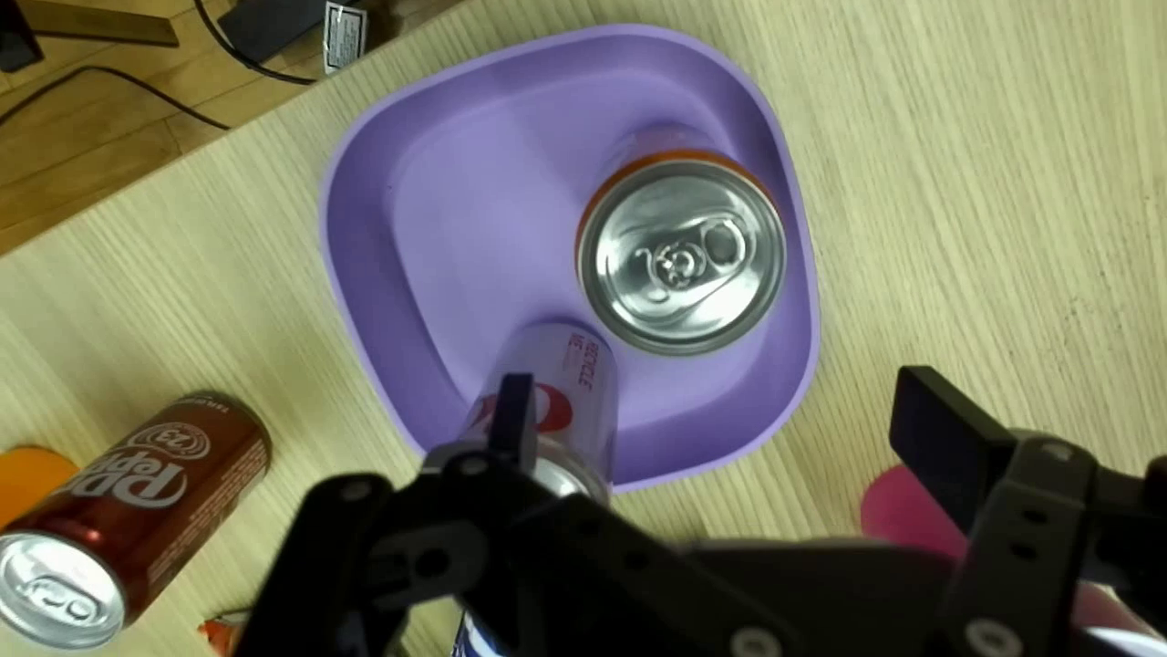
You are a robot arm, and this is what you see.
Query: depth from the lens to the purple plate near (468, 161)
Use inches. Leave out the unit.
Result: 10.8
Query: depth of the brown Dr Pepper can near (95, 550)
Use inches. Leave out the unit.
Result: 9.2
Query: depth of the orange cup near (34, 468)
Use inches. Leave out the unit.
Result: 13.0
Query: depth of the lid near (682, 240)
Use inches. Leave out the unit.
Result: 6.8
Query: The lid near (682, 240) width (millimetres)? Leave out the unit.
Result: 53
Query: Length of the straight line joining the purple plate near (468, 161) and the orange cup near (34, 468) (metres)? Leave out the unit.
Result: 0.272
